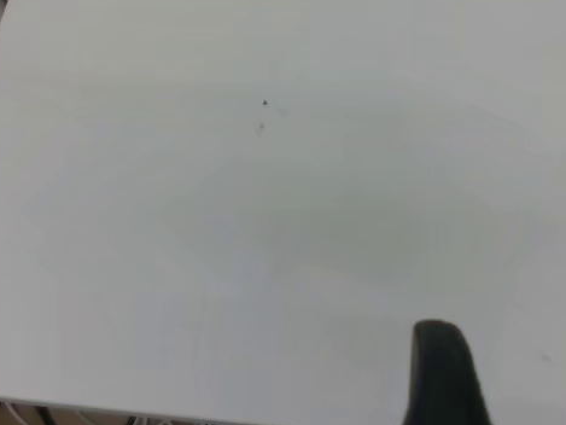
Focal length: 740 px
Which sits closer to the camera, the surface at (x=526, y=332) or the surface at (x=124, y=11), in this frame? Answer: The surface at (x=526, y=332)
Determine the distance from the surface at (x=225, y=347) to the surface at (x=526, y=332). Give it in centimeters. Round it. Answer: 19 cm
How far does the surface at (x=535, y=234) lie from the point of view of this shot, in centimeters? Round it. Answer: 50 cm
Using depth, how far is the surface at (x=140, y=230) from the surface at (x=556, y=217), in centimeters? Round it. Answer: 29 cm
